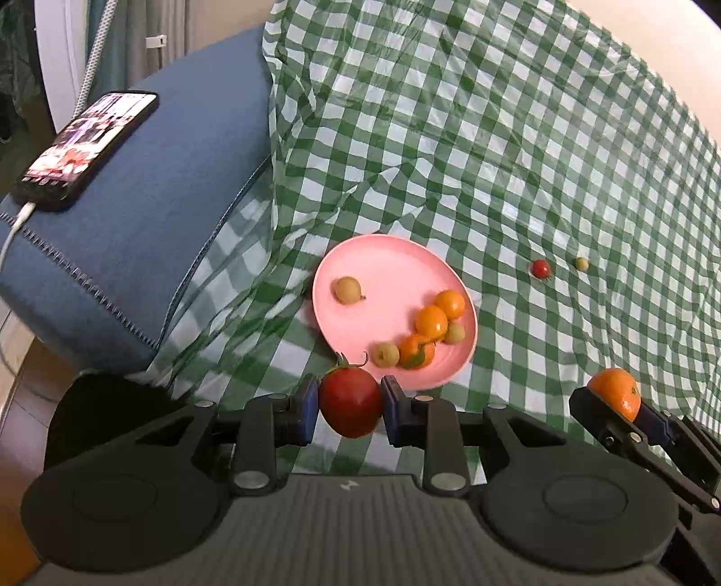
The checkered cloth at <473, 149> is at a depth of 54.8 cm.
The camera sees the cherry tomato at <540, 268> at a depth of 48.8 cm.
The Euclidean distance from the surface at <330, 355> to the cherry tomato at <540, 268> measures 37.8 cm.
A straight line from the red tomato at <350, 407> to the checkered cloth at <473, 149> would be 57.5 cm long.
In the comparison between the red tomato at <350, 407> and the small yellow fruit at <581, 263>, the closer to the camera is the red tomato.
